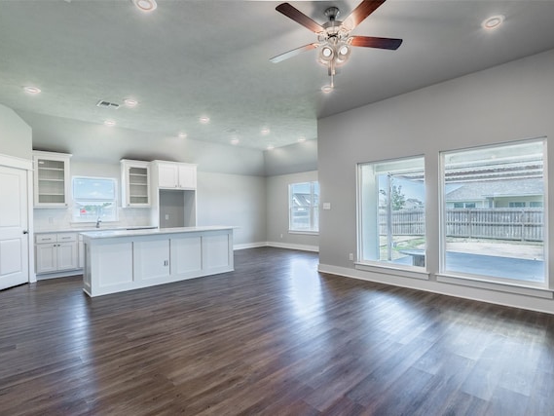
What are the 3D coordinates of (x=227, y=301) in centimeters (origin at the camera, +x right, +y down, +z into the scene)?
(-69, 131, 412)

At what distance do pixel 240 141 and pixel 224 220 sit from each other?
2810 mm

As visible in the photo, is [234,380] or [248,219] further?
[248,219]

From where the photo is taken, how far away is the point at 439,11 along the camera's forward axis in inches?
102

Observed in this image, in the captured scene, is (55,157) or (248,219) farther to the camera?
(248,219)

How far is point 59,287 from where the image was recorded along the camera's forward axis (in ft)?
16.9

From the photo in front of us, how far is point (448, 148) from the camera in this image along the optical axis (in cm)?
411

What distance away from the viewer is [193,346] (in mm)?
2804

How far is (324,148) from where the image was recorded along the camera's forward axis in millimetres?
5743

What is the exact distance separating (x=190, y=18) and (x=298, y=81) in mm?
1717

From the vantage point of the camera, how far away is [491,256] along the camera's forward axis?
13.0 ft

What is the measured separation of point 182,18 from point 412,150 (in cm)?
359

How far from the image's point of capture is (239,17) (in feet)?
8.96

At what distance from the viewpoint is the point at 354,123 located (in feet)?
17.2

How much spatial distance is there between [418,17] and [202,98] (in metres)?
3.27

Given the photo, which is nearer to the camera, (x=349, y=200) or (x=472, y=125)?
(x=472, y=125)

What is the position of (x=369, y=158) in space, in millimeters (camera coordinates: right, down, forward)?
(1633, -874, 5050)

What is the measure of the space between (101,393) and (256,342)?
49.7 inches

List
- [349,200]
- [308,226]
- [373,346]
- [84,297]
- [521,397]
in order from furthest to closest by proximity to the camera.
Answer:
1. [308,226]
2. [349,200]
3. [84,297]
4. [373,346]
5. [521,397]

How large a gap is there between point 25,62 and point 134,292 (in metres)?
3.31

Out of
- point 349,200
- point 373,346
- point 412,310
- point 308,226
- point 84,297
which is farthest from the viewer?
point 308,226

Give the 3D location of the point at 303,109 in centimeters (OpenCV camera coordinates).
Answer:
(48, -178, 526)

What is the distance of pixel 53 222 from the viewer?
653cm
